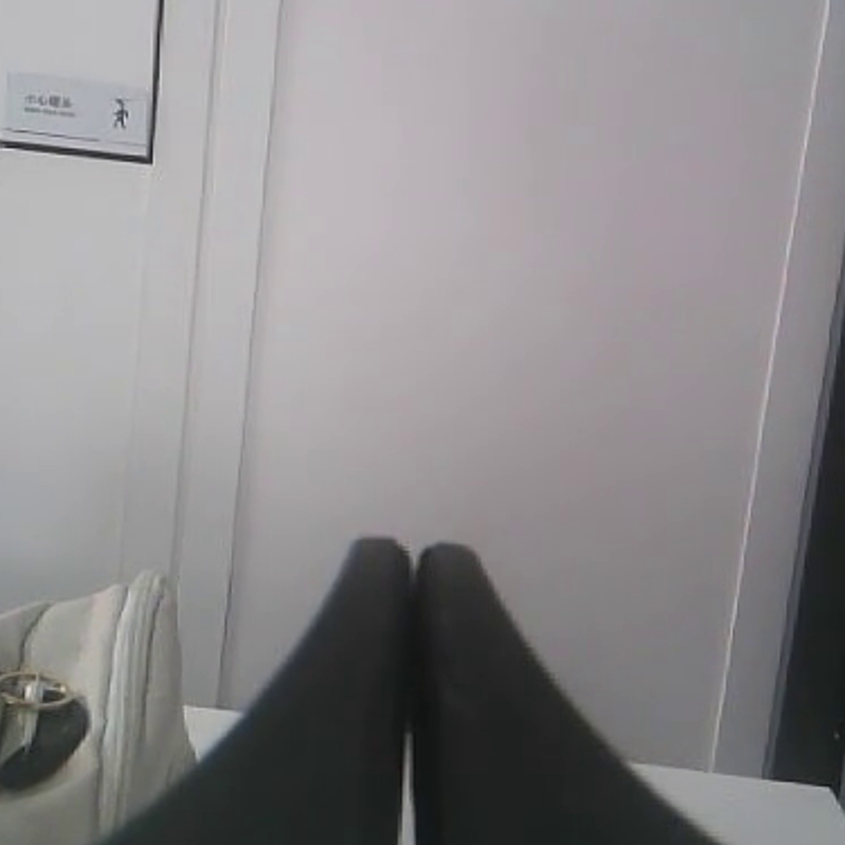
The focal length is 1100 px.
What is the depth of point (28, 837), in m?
0.36
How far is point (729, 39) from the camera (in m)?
1.05
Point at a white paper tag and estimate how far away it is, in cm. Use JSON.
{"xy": [68, 113], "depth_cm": 111.7}
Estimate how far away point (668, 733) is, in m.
1.13
